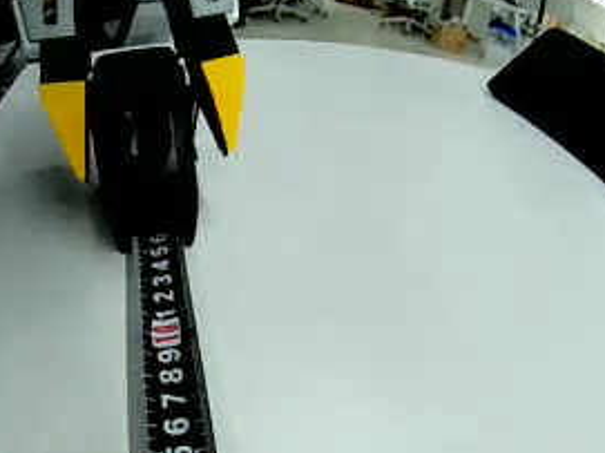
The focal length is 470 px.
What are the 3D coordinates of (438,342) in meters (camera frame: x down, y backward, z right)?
(0.046, -0.195, 0.060)

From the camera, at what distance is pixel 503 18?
4.24 metres

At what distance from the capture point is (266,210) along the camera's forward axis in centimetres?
25.0

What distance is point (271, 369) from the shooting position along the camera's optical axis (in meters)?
0.17

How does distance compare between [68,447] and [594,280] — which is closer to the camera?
[68,447]

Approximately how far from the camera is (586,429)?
17.1 cm

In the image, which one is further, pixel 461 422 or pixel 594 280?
pixel 594 280

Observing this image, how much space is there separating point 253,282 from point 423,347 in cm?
7.8

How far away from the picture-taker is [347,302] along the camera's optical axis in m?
0.20

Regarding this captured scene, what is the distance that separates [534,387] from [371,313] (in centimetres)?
8.2

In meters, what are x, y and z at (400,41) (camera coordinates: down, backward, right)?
(-1.589, -3.754, 0.875)

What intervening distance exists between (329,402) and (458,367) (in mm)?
62

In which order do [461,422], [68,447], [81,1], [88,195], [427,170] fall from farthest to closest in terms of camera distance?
1. [427,170]
2. [88,195]
3. [81,1]
4. [461,422]
5. [68,447]

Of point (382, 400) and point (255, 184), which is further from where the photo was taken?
point (255, 184)

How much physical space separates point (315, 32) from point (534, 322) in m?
3.67

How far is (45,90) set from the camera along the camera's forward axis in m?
0.20

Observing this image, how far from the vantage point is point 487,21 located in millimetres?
4058

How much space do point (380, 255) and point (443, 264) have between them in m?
0.03

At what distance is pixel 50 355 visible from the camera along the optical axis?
15.9 cm

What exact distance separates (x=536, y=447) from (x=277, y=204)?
0.17 meters

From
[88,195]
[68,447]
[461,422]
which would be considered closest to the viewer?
[68,447]

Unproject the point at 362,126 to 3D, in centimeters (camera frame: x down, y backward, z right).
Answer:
(-7.9, -36.1, 4.8)

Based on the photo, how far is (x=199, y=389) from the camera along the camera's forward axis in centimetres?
14.9
